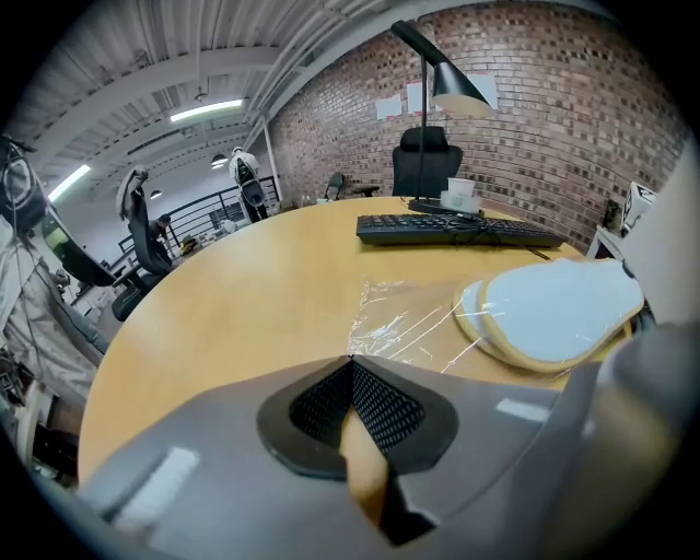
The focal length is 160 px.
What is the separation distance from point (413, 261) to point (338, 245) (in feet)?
0.42

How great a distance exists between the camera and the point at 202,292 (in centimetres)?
21.2

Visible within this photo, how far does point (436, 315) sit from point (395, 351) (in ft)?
0.18

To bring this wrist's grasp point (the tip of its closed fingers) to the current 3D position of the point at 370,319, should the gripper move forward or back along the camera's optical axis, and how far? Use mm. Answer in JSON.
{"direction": "forward", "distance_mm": 36}

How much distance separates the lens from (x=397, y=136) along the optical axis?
1.32 m

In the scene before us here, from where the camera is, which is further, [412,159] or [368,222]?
[412,159]

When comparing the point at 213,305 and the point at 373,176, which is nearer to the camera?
the point at 213,305

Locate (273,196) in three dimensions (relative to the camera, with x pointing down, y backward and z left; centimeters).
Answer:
(-227.8, -409.6, 209.6)

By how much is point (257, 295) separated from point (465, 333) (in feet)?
0.74

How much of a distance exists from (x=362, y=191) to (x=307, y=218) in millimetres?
737

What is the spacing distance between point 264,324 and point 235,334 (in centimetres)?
3.3

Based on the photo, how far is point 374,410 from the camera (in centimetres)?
7.8

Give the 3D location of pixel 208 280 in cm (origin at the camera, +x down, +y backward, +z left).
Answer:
(0.5, -24.1, 25.0)

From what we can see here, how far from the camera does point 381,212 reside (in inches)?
16.80

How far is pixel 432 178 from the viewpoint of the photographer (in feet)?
3.24

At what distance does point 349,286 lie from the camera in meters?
0.19

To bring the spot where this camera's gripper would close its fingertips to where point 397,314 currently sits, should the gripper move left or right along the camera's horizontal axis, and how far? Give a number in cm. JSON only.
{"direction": "right", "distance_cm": 3.6}

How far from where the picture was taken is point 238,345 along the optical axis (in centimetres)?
13.4

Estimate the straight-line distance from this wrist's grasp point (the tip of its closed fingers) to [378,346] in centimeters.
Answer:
2.0

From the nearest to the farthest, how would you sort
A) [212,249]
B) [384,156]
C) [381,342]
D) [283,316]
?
[381,342], [283,316], [212,249], [384,156]

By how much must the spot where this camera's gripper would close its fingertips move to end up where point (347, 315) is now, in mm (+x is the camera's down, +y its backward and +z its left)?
(-18, -43, 10)

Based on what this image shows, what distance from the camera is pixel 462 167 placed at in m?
1.06

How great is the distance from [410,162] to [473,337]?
4.439ft

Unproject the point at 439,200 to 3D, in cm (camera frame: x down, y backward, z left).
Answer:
(-23.4, -43.7, -27.2)

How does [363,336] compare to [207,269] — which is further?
[207,269]

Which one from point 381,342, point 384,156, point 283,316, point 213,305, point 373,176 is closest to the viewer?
point 381,342

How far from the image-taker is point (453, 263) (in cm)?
20.3
